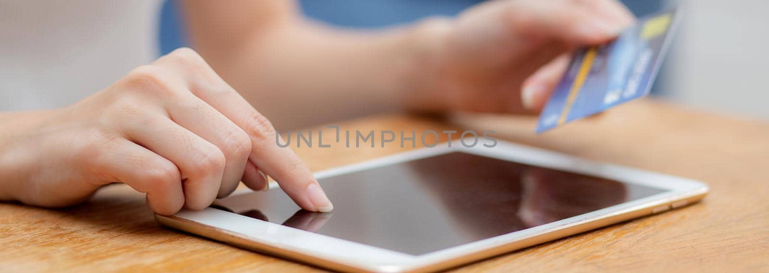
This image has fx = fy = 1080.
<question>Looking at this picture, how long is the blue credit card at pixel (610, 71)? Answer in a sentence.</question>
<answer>Taking its longest dimension, the blue credit card at pixel (610, 71) measures about 9.0 cm.</answer>
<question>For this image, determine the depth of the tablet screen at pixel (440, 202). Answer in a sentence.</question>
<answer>Seen from the camera, the tablet screen at pixel (440, 202) lies at a depth of 44.4 cm.</answer>
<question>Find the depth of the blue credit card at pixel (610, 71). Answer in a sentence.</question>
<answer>By my estimate, the blue credit card at pixel (610, 71) is 53.6 cm from the camera.</answer>
